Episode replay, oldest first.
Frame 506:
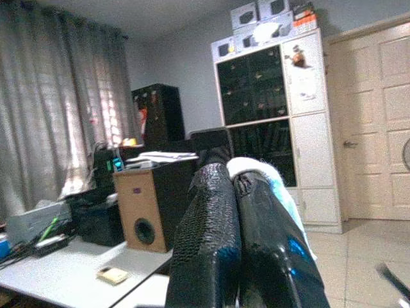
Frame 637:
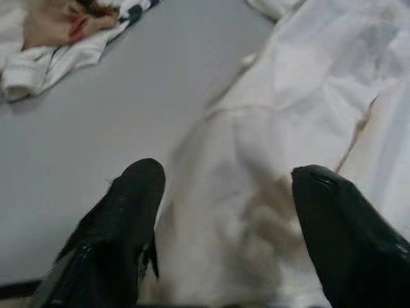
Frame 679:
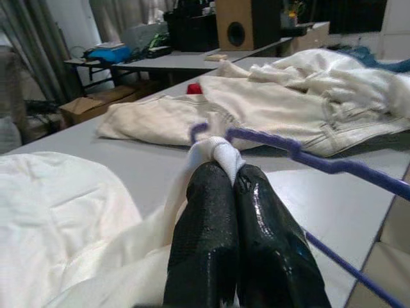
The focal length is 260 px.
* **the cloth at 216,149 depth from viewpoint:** 94 mm
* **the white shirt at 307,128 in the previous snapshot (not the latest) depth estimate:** 142 mm
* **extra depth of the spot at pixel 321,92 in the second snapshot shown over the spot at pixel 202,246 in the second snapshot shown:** 54 mm
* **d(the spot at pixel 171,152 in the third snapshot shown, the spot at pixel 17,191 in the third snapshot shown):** 252 mm
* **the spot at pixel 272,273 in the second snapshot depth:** 103 mm
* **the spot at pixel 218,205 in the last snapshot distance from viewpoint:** 67 mm
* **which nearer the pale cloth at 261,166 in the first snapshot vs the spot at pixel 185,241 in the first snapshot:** the spot at pixel 185,241 in the first snapshot
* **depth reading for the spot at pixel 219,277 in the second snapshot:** 102 mm
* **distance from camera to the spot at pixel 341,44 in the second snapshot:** 173 mm
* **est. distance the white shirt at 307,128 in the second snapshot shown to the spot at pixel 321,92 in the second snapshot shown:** 33 mm
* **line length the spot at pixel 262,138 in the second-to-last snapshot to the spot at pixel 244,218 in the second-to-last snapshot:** 36 mm
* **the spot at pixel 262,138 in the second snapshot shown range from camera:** 116 mm
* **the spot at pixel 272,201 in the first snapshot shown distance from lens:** 74 mm
